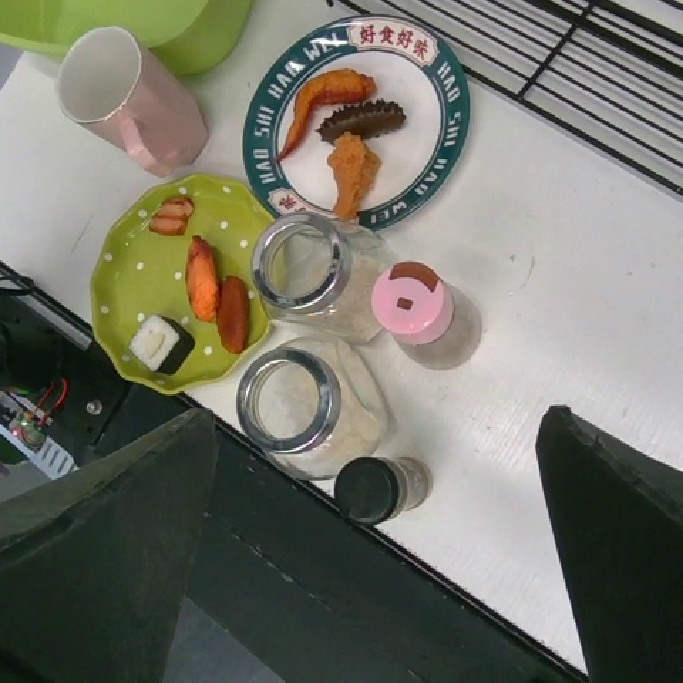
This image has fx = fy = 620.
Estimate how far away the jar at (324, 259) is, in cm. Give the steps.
Real size ≈ 7.1 cm
Edges: (308, 323), (335, 219)
Size in the image = sqrt((335 - 308)^2 + (323 - 219)^2) = 107 px
Distance from the camera = focal length * real size / size in the image = 620 * 7.1 / 107 = 41.1 cm
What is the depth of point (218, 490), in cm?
51.6
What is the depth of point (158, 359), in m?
0.514
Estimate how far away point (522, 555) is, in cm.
43.8
